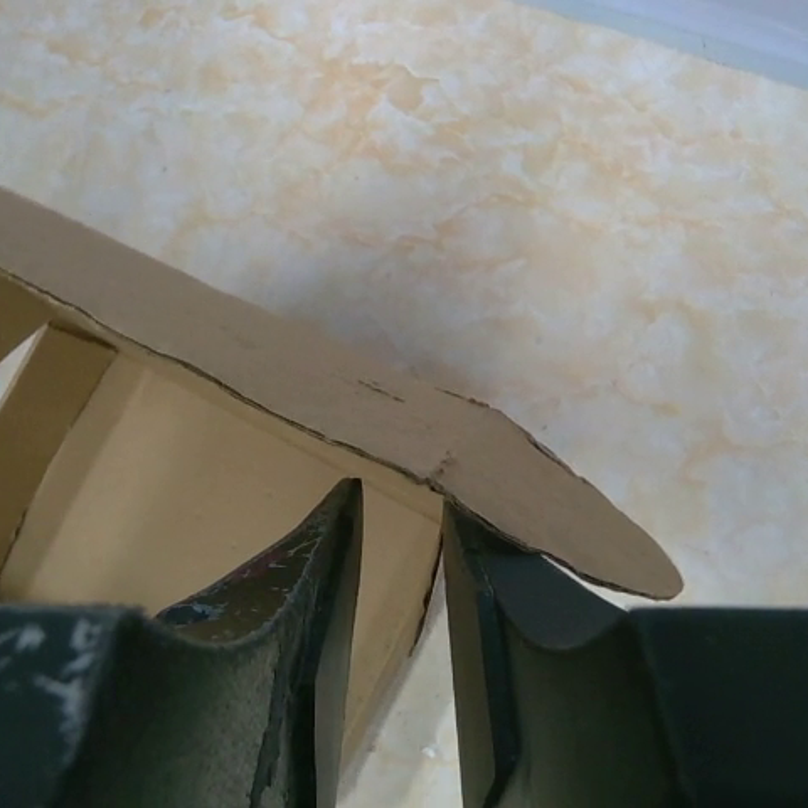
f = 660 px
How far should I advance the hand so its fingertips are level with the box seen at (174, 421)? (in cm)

17.9 cm ahead.

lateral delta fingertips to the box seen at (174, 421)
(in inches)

5.7 in to the left.

